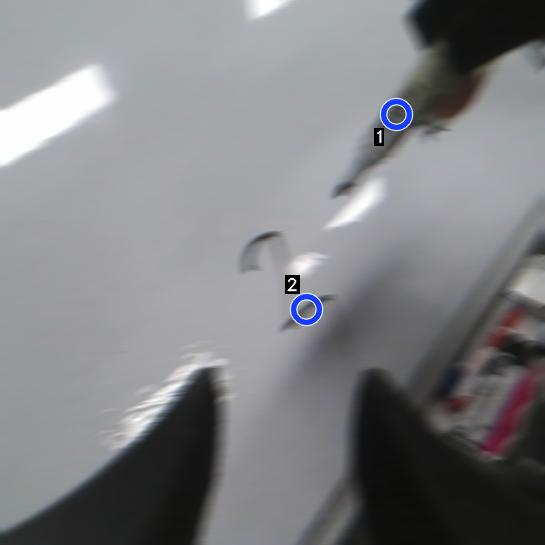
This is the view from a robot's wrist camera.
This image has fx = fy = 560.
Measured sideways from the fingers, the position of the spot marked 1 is 4.6 cm to the right.
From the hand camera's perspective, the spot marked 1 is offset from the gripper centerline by 4.4 cm up.
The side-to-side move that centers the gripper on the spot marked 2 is 1.4 cm to the right.
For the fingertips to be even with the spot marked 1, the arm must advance 13.3 cm.
